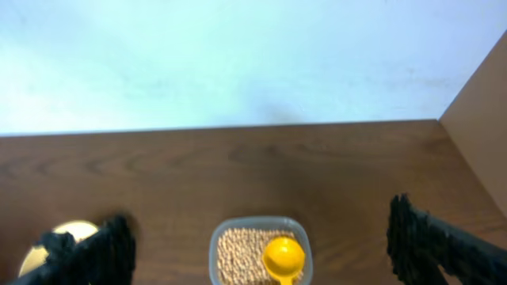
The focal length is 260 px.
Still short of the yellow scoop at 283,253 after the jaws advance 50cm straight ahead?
No.
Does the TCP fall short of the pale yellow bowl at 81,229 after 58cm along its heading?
No.
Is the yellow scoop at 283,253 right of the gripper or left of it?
Right.
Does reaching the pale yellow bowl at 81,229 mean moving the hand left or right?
Left.
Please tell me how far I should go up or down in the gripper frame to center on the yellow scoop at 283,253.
Down 27.3cm.
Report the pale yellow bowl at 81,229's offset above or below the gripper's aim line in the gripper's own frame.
Down 23.7cm.
